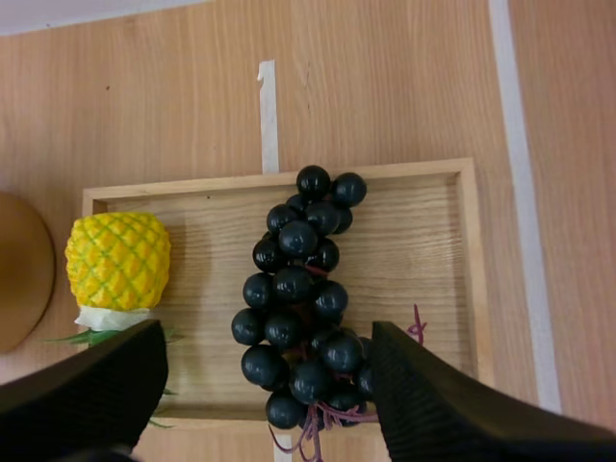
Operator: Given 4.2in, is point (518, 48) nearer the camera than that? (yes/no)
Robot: No
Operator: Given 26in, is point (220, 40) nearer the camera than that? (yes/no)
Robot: Yes
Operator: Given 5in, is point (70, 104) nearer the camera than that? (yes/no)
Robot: No
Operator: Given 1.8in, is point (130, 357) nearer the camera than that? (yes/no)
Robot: No
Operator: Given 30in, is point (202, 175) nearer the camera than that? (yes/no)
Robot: Yes
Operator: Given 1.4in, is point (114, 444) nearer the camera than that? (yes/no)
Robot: No
